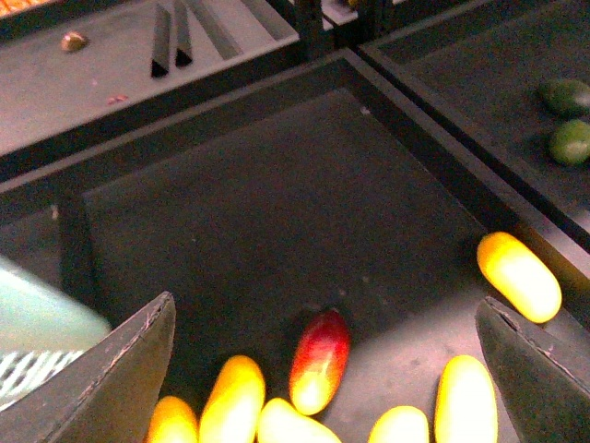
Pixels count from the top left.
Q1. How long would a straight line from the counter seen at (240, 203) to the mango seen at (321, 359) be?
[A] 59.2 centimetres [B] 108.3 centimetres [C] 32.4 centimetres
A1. C

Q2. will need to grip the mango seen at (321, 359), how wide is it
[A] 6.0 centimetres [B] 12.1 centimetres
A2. A

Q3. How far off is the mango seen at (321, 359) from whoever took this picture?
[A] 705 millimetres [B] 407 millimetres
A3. B

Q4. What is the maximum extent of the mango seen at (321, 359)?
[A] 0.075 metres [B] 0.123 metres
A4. B

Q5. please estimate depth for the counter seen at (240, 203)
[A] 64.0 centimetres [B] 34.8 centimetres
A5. A

